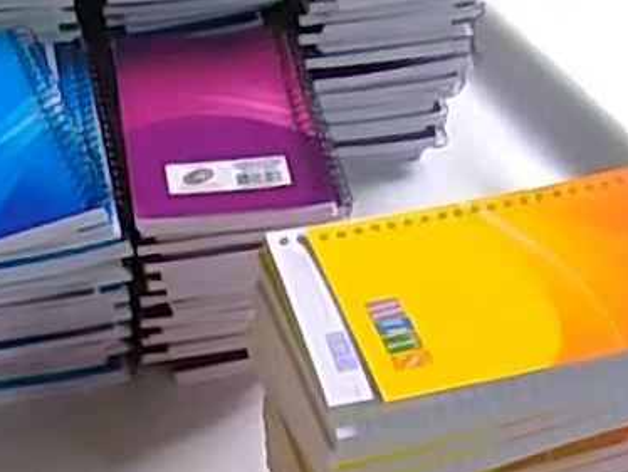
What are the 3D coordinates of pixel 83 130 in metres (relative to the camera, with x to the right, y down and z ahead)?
(-0.098, -0.045, 0.491)

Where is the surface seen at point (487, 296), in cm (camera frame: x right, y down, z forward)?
(5.7, 2.0, 38.8)

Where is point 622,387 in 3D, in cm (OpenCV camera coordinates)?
(10.1, 5.0, 38.3)

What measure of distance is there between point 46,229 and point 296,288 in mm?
116

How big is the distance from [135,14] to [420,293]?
0.880 ft

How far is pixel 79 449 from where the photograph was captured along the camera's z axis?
1.676 feet

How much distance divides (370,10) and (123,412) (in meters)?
0.237

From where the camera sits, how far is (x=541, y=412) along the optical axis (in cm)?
37.7

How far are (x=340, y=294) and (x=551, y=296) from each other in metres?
0.070

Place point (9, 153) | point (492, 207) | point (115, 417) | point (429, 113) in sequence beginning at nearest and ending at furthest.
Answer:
point (492, 207) < point (9, 153) < point (115, 417) < point (429, 113)

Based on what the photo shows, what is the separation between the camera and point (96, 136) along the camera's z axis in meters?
0.500

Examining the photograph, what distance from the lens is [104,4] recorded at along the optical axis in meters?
0.561

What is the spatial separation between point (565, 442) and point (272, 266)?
0.117 meters

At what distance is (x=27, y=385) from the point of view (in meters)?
0.533

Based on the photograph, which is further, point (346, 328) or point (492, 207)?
point (492, 207)

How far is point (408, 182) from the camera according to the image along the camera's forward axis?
660 mm

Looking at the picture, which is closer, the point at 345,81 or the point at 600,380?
the point at 600,380

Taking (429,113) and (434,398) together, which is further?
(429,113)

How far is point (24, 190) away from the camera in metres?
0.455

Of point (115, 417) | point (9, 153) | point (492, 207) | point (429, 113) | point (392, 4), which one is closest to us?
point (492, 207)

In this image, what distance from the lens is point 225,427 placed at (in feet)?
1.711

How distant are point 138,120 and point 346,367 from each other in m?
0.193

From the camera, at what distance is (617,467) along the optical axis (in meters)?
0.429
